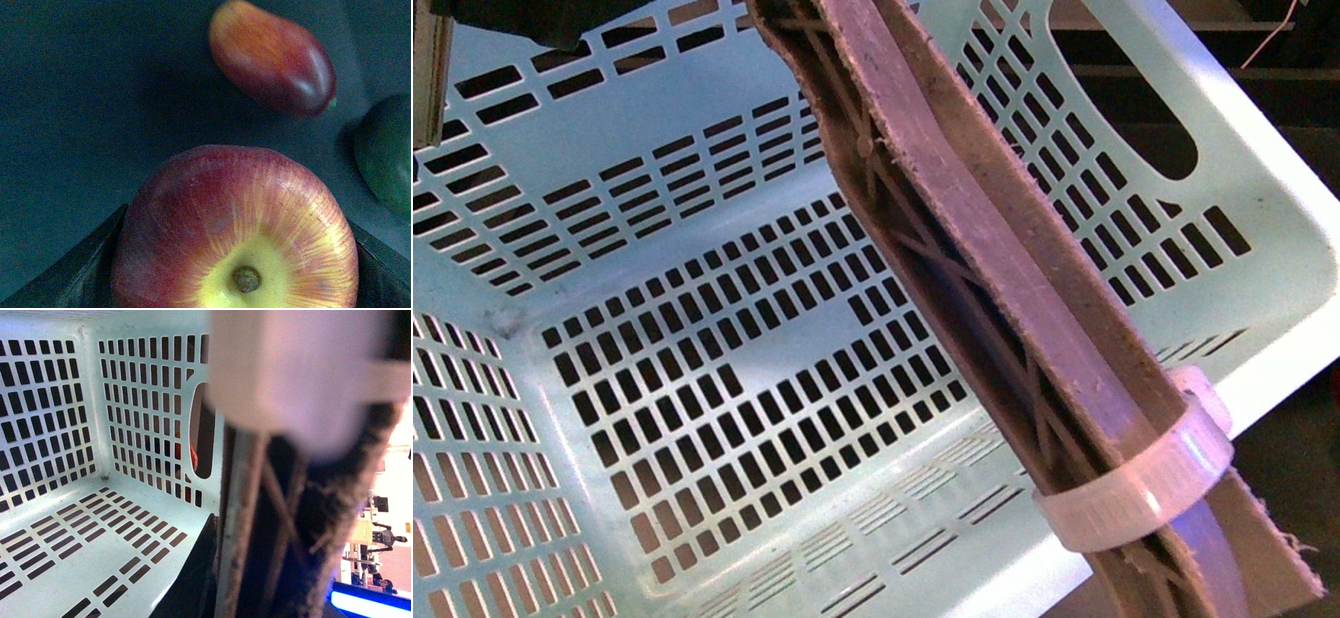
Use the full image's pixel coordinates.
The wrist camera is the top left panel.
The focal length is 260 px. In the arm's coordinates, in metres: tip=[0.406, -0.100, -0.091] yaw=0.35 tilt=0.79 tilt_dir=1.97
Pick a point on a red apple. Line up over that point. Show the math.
Red apple: pixel (234, 225)
Spot straight below the gripper: (225, 214)
Error right in the picture ≈ 0.001 m
Error up in the picture ≈ -0.005 m
Picture right, in the arm's axes = (cos(yaw), sin(yaw)) = (cos(0.35), sin(0.35)) = (0.939, 0.343)
Picture up, in the arm's axes = (-sin(yaw), cos(yaw)) = (-0.343, 0.939)
Move = error right × picture right + error up × picture up = 0.001 × (0.939, 0.343) + (-0.005) × (-0.343, 0.939) = (0.003, -0.004) m
Goal = tip + move = (0.406, -0.100) + (0.003, -0.004) = (0.409, -0.104) m
Length of the move = √(0.003² + (-0.004)²) = 0.005 m
Lined up before moving (within 0.02 m)? 0.005 < 0.02, so yes
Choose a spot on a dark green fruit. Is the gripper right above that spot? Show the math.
Dark green fruit: pixel (385, 154)
Spot straight below the gripper: (225, 214)
Error right in the picture ≈ 0.115 m
Error up in the picture ≈ 0.045 m
Picture right, in the arm's axes = (cos(yaw), sin(yaw)) = (cos(0.35), sin(0.35)) = (0.939, 0.343)
Picture up, in the arm's axes = (-sin(yaw), cos(yaw)) = (-0.343, 0.939)
Move = error right × picture right + error up × picture up = 0.115 × (0.939, 0.343) + 0.045 × (-0.343, 0.939) = (0.093, 0.082) m
Goal = tip + move = (0.406, -0.100) + (0.093, 0.082) = (0.499, -0.018) m
Length of the move = √(0.093² + 0.082²) = 0.124 m
Lined up (within 0.02 m)? 0.124 ≥ 0.02, so no
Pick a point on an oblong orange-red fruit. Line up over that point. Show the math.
Oblong orange-red fruit: pixel (272, 58)
Spot straight below the gripper: (225, 214)
Error right in the picture ≈ 0.035 m
Error up in the picture ≈ 0.108 m
Picture right, in the arm's axes = (cos(yaw), sin(yaw)) = (cos(0.35), sin(0.35)) = (0.939, 0.343)
Picture up, in the arm's axes = (-sin(yaw), cos(yaw)) = (-0.343, 0.939)
Move = error right × picture right + error up × picture up = 0.035 × (0.939, 0.343) + 0.108 × (-0.343, 0.939) = (-0.004, 0.113) m
Goal = tip + move = (0.406, -0.100) + (-0.004, 0.113) = (0.402, 0.013) m
Length of the move = √((-0.004)² + 0.113²) = 0.113 m
Lined up before moving (within 0.02 m)? 0.113 ≥ 0.02, so no
